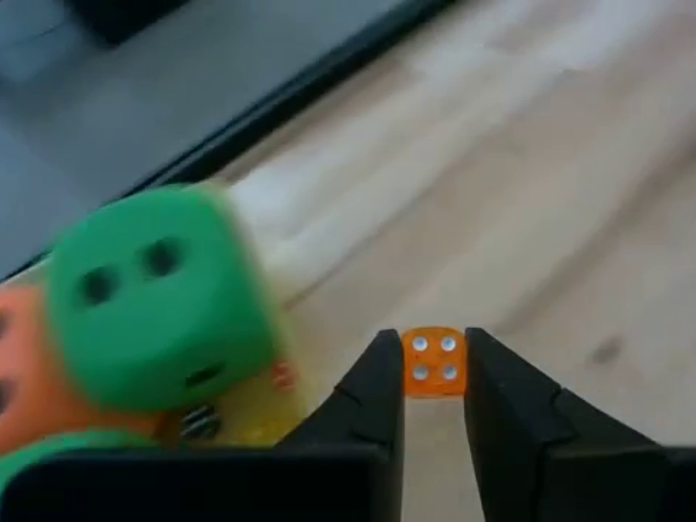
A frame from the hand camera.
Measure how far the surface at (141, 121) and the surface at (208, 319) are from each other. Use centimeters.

approximately 205 cm

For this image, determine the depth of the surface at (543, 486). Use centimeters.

approximately 6 cm

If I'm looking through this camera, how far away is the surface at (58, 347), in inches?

approximately 8 in

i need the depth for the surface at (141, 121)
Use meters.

approximately 2.00 m

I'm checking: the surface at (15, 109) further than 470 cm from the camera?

no

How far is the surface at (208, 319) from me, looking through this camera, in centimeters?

approximately 19 cm

